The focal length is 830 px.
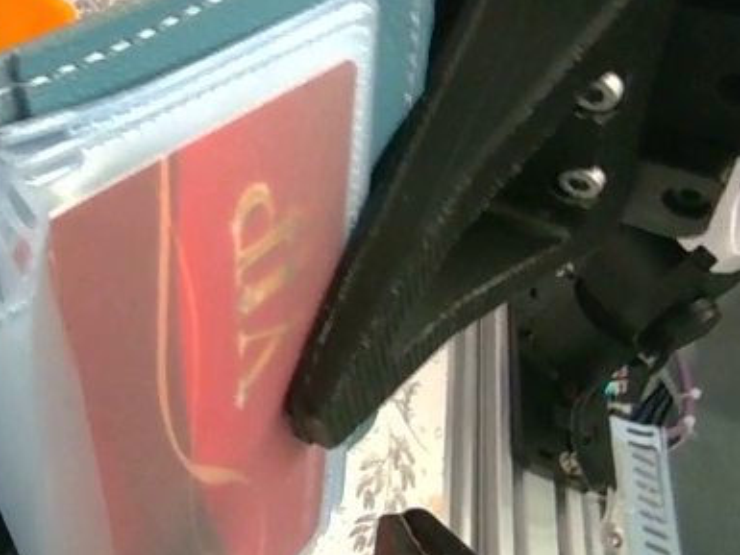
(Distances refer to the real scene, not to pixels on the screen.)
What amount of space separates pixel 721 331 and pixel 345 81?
28.30 inches

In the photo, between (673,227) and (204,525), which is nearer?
(204,525)

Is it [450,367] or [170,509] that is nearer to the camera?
[170,509]

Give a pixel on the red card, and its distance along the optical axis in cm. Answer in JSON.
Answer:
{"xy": [214, 354], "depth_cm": 9.5}

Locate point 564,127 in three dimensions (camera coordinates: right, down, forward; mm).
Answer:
(29, -23, 137)

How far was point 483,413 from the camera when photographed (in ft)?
1.874

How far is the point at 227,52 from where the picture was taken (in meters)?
0.082

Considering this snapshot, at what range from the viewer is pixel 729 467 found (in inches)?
25.53

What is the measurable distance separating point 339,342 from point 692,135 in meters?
0.079

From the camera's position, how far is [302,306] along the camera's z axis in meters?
0.109

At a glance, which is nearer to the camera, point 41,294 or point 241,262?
point 41,294

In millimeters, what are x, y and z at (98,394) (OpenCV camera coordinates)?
(-26, 11, 78)

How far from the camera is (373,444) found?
513 millimetres

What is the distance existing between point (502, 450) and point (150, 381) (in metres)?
0.496

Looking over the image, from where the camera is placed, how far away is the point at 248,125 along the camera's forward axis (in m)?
0.085

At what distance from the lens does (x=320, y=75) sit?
93mm

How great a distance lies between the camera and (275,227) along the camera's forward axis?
0.317 feet

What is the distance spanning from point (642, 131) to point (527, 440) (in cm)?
42.8
